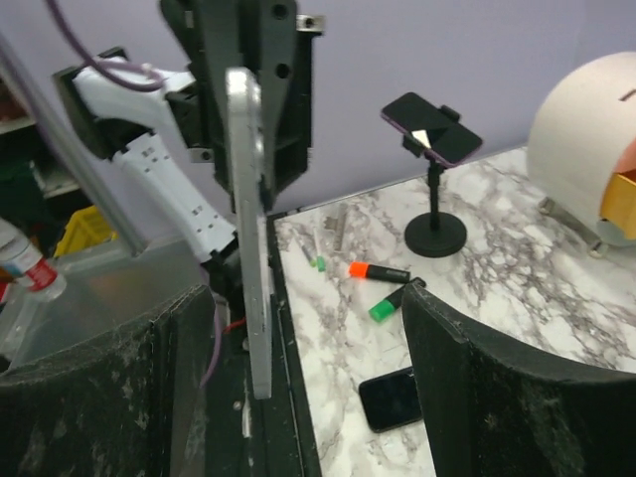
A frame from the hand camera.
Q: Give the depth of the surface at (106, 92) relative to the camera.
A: 450 millimetres or so.
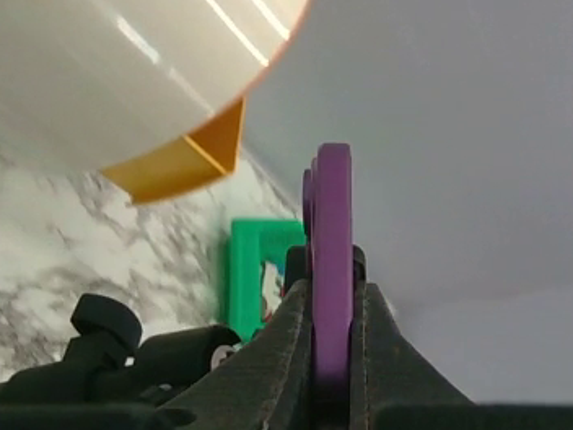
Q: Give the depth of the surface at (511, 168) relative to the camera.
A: 755 millimetres or so.
